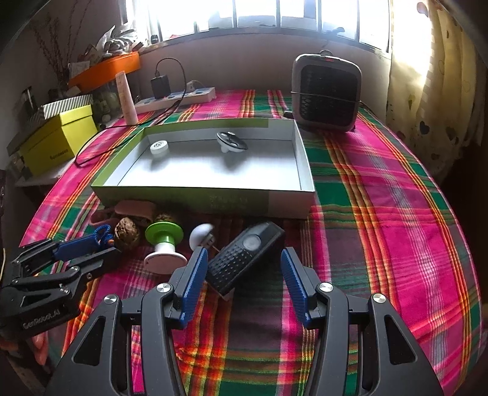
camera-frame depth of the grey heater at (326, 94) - 9.3 in
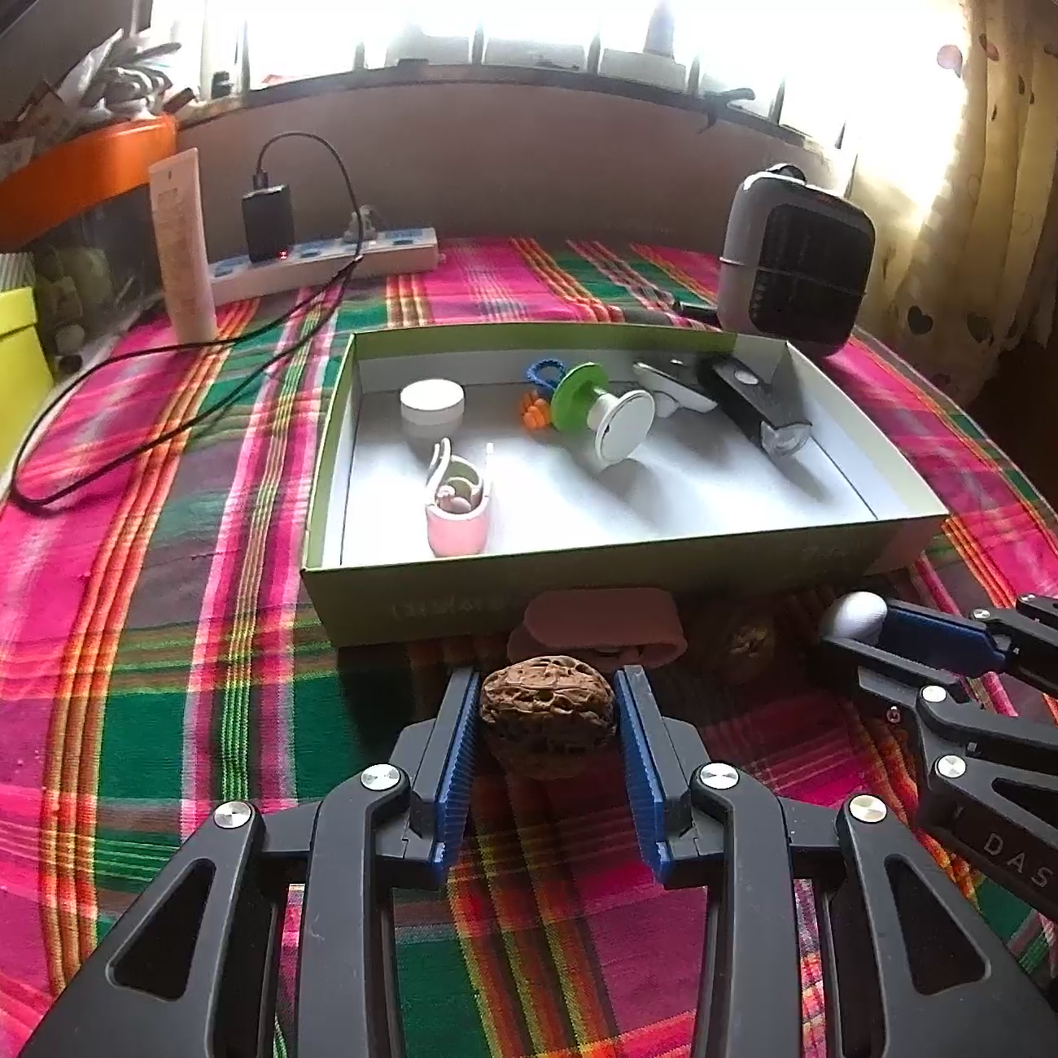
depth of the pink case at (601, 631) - 5.1 in
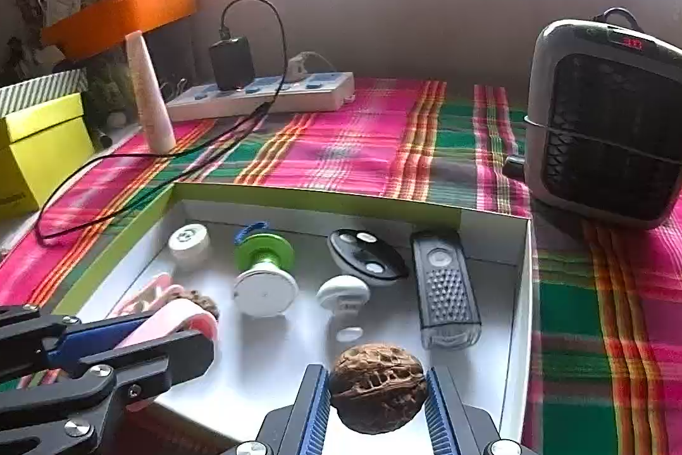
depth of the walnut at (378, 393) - 4.1 in
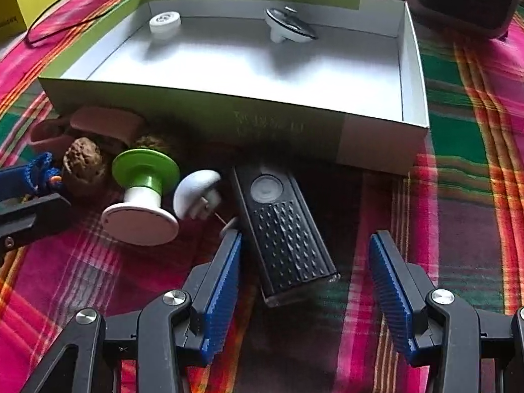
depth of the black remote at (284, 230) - 4.3 in
